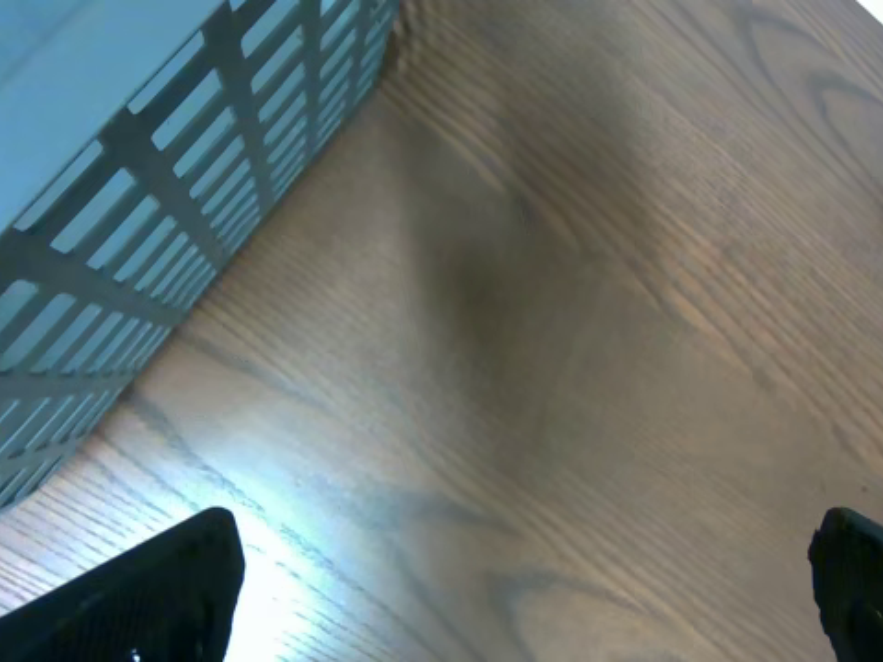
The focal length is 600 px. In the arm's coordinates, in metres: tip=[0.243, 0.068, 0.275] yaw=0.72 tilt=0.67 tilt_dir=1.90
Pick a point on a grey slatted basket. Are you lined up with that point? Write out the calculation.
Grey slatted basket: at (68, 300)
Where the gripper would land if lowered straight down: (383, 454)
Gap right in the picture: about -0.111 m
Gap up in the picture: about 0.055 m
Picture right, in the arm's axes = (cos(yaw), sin(yaw)) = (cos(0.72), sin(0.72)) = (0.752, 0.659)
Picture up, in the arm's axes = (-sin(yaw), cos(yaw)) = (-0.659, 0.752)
Move = gap right * picture right + gap up * picture up = -0.111 * (0.752, 0.659) + 0.055 * (-0.659, 0.752) = (-0.120, -0.032) m
Goal = tip + move = (0.243, 0.068) + (-0.120, -0.032) = (0.123, 0.036) m
Length of the move = sqrt((-0.120)^2 + (-0.032)^2) = 0.124 m
Lined up (within 0.02 m)? 0.124 >= 0.02, so no
